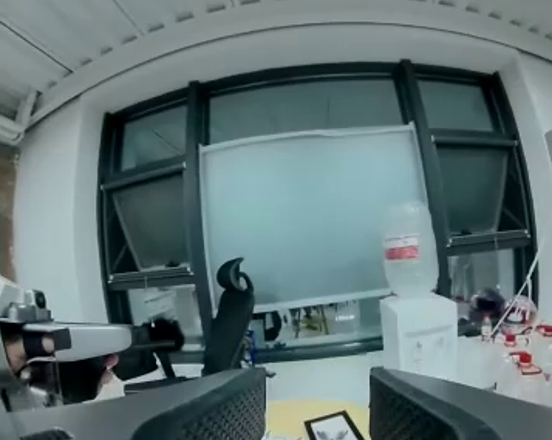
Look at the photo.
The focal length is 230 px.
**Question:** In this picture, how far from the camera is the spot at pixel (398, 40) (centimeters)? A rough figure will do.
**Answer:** 136 centimeters

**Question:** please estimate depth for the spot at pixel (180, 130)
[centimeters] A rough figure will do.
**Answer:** 195 centimeters

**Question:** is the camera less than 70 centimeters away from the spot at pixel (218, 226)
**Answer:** no

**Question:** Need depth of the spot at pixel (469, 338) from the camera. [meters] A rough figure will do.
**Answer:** 1.17 meters

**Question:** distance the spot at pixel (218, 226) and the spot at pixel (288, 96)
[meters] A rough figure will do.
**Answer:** 1.14 meters

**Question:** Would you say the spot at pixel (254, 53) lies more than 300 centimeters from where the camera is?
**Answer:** no

